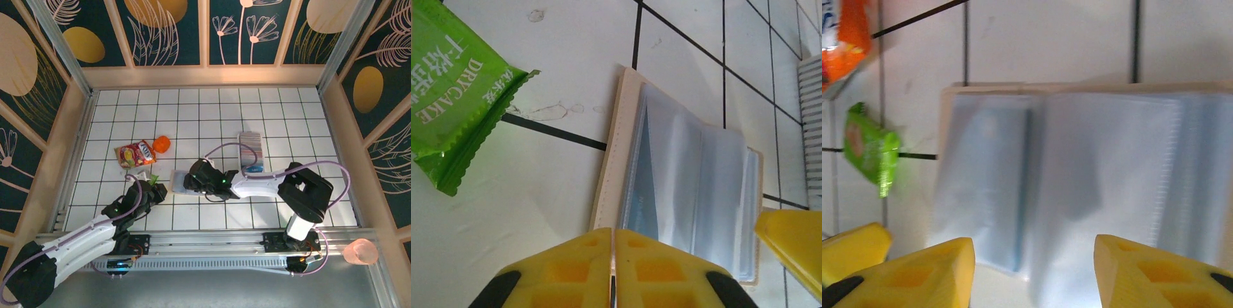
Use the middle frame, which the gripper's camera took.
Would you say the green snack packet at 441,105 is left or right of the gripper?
Left.
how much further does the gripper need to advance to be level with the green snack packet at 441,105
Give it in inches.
0.5 in.
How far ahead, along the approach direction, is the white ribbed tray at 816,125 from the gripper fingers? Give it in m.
0.225 m.
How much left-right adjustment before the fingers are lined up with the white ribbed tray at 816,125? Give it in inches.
9.4 in right.
